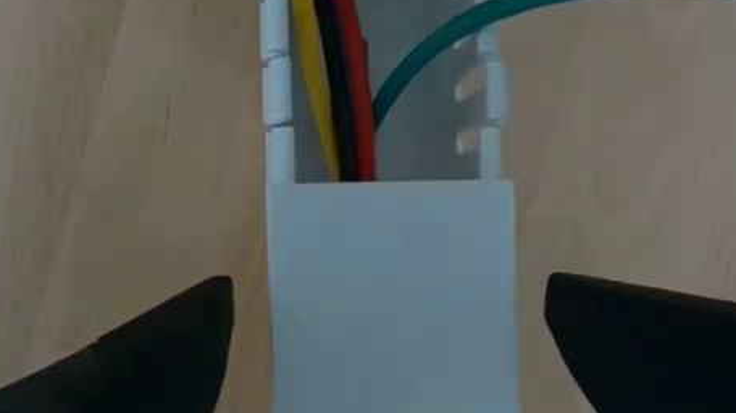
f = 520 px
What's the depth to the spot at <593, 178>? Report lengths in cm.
15.3
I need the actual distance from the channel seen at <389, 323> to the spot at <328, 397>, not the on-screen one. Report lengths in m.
0.017
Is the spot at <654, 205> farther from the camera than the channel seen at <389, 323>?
yes
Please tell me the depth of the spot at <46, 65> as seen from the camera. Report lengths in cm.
13.4
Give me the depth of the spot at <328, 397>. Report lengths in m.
0.089
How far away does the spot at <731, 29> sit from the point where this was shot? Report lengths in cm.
15.9
